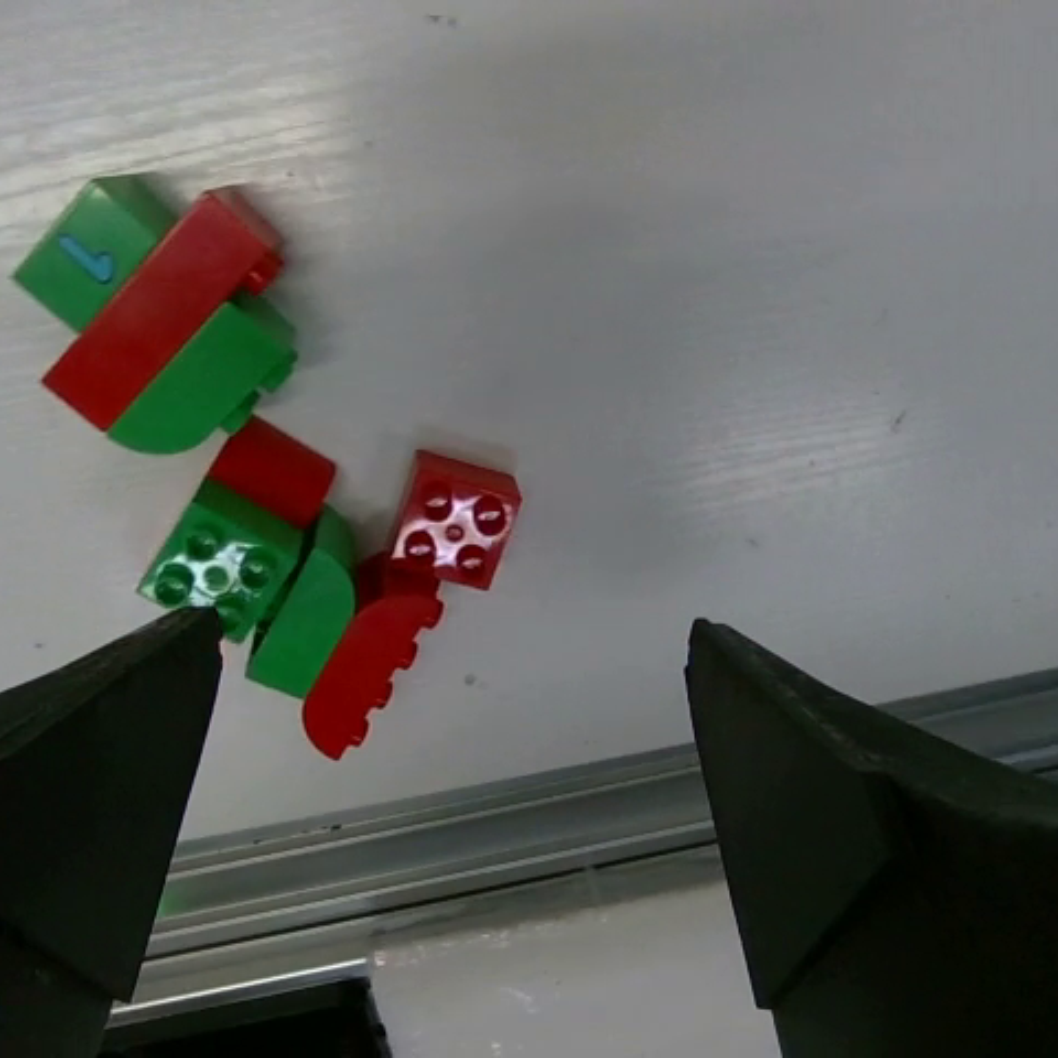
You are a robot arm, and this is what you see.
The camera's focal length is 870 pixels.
### Direction in the image for moving the green studded brick located at [241, 353] to the green lego located at [230, 552]? Answer up or down.
down

### Looking at the gripper camera image, is the green studded brick located at [241, 353] wider than 5.7 centimetres?
no

### Tell me: right or left, which way does the green lego located at [230, 552] have to move to be centred across the width of the photo?
right

### Holding the camera still, in which sideways direction must the green studded brick located at [241, 353] be moved to be centred in the image?
right

